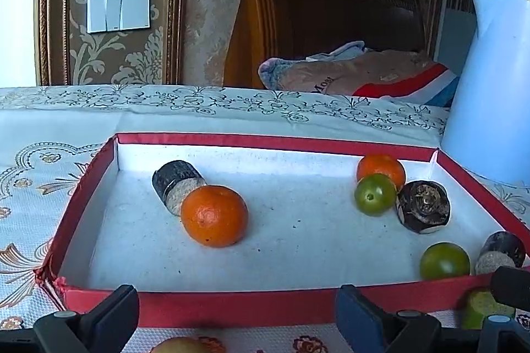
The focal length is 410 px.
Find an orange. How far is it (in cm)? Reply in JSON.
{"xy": [213, 210], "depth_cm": 25.7}
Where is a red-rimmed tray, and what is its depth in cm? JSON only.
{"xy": [307, 243], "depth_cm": 28.6}
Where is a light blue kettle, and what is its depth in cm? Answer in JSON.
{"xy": [506, 114], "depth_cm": 40.1}
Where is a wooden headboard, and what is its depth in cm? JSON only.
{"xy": [304, 4], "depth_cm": 133.9}
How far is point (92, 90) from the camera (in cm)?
58.9
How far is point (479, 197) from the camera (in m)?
0.322
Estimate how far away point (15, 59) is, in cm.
76.4
